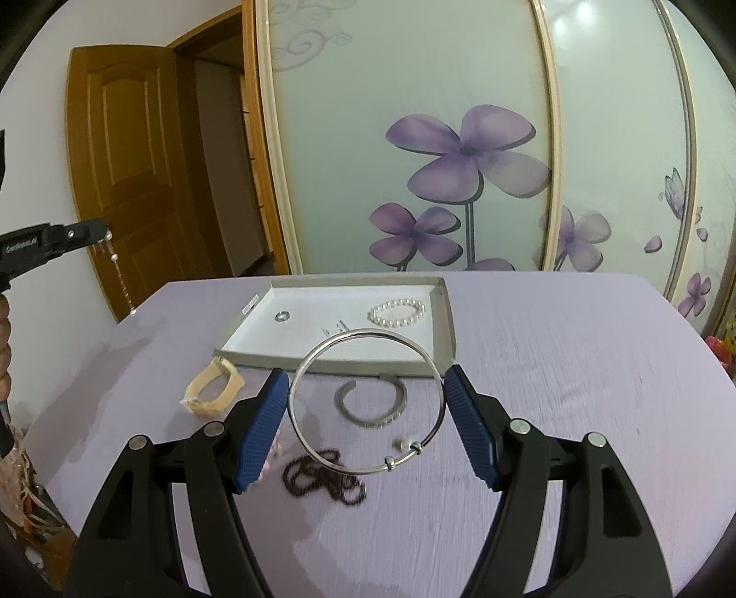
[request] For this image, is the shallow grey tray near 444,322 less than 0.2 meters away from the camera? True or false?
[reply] False.
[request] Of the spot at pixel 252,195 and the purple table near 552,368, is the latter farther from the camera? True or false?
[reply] False.
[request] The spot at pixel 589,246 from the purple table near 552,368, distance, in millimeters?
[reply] About 784 millimeters.
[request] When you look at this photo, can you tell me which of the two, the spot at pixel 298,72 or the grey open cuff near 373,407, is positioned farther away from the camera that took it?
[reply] The spot at pixel 298,72.
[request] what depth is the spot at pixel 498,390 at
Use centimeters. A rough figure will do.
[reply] About 26 centimeters.
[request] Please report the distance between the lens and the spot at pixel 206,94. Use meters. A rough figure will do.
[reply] About 1.47 meters.
